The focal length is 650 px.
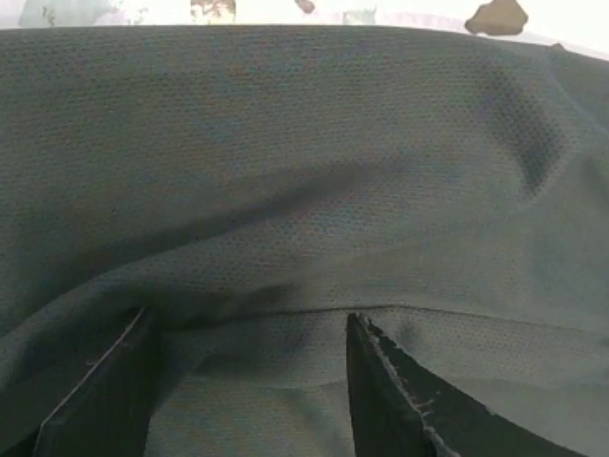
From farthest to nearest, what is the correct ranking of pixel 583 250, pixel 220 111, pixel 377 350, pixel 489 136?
pixel 583 250 > pixel 489 136 > pixel 220 111 > pixel 377 350

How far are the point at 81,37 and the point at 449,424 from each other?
0.338ft

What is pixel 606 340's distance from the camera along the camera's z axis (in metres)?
0.200

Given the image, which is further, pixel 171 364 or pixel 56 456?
pixel 171 364

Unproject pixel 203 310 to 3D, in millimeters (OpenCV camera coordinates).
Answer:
(-24, 20, 157)

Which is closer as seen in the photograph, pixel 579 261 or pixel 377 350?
pixel 377 350

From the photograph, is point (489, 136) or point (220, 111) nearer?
point (220, 111)

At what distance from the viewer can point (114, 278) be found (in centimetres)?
14.6

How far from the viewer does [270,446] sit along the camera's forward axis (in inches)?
7.15

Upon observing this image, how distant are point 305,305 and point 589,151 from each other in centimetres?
8.5

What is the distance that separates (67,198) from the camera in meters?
0.140

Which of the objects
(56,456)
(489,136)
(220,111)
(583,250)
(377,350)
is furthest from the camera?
(583,250)

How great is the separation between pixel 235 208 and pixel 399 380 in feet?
0.224

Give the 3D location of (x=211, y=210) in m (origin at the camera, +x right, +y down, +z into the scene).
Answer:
(-0.022, -0.004, 0.153)

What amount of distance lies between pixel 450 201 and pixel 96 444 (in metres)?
0.105

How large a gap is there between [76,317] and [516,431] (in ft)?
0.322

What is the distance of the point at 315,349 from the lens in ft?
0.556

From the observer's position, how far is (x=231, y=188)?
0.153m

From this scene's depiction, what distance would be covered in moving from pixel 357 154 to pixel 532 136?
1.82 inches

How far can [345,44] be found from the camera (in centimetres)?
15.1

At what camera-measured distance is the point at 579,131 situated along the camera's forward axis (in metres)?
0.169

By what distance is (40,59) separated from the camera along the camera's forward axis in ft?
0.425

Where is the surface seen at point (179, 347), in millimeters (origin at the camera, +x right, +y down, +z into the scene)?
(-31, 29, 159)
